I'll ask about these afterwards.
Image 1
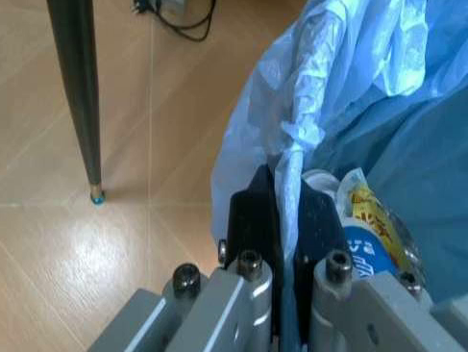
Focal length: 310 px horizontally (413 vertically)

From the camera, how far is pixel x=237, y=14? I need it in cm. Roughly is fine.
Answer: About 99 cm.
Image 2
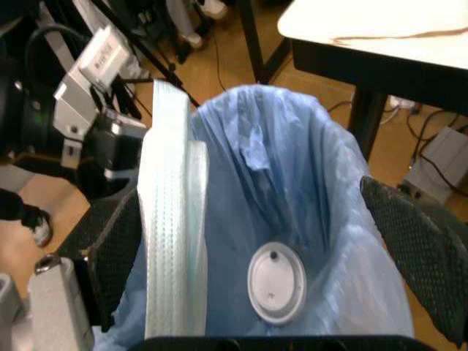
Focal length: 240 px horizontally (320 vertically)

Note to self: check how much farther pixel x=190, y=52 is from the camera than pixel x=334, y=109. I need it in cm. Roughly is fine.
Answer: About 82 cm.
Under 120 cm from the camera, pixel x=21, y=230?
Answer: No.
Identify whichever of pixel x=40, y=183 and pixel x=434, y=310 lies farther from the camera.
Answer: Pixel x=40, y=183.
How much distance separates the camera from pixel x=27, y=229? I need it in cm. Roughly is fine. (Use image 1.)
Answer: About 73 cm.
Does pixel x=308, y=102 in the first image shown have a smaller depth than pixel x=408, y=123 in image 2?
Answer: Yes.
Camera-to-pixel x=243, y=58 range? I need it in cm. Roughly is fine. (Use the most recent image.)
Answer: About 172 cm.
